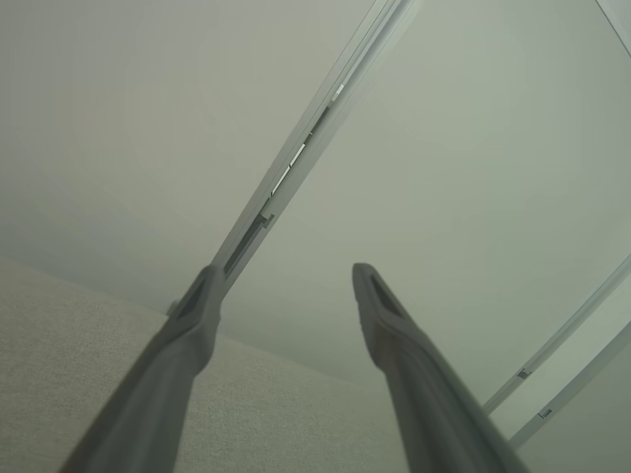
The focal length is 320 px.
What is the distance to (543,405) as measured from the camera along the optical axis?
100.3 cm

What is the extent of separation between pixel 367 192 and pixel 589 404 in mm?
881

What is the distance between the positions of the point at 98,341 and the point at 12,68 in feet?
1.537

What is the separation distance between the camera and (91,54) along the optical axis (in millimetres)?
479

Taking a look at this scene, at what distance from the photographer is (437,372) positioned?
0.067 metres

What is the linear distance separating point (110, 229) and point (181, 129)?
0.232 meters

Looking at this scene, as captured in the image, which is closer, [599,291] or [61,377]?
[61,377]

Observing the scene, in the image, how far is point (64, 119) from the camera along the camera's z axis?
49.8 cm

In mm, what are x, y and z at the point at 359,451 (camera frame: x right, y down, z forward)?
(57, 273, 396)

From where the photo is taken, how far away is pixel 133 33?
0.488m

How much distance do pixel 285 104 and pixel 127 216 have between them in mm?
361

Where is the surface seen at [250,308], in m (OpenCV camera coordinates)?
(-0.153, 0.169, 0.742)

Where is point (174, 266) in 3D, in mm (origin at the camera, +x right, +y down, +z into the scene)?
(-290, 62, 644)

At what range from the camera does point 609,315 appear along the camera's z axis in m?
0.999

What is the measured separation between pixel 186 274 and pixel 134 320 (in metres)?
0.304

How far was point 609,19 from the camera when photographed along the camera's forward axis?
2.336 ft

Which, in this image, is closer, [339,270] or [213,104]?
[213,104]

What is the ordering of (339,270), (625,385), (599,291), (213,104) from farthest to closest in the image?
1. (599,291)
2. (625,385)
3. (339,270)
4. (213,104)

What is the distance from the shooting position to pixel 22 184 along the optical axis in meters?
0.510

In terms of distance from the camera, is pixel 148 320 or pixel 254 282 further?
pixel 254 282

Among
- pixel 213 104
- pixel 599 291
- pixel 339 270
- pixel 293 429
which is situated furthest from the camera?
pixel 599 291

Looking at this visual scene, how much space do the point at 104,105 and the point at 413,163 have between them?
0.599m

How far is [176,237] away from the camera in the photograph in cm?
62.2
